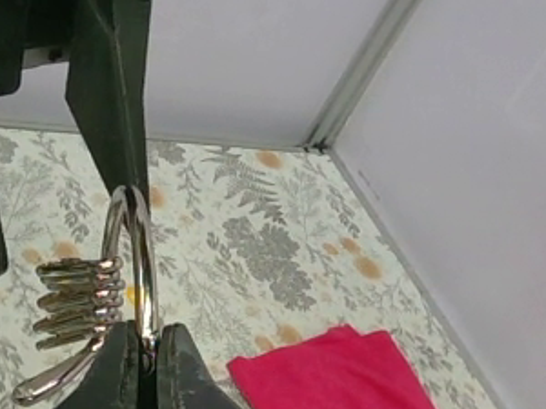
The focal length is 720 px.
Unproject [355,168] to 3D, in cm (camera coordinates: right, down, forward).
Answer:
(12.2, -5.4, 113.5)

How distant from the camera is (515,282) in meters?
0.903

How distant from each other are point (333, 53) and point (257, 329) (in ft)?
1.569

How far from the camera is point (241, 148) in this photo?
3.434 feet

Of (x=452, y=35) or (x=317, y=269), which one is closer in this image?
(x=317, y=269)

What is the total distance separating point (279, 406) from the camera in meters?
0.693

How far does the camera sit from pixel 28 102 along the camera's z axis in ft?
2.964

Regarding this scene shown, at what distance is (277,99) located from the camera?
110.0 centimetres

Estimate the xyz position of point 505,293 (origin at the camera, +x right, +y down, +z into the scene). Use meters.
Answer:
(0.277, 0.110, 0.913)

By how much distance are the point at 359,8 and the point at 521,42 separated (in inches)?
9.05

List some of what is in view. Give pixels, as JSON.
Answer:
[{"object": "keyring", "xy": [141, 237]}]

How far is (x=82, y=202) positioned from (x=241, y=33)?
33.9 cm

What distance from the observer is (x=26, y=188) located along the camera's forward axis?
0.778 metres

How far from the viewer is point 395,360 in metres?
0.809

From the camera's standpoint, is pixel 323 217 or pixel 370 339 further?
pixel 323 217

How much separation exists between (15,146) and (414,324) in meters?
0.536

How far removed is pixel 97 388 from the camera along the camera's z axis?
0.330 feet

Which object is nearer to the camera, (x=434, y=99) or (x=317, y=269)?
(x=317, y=269)
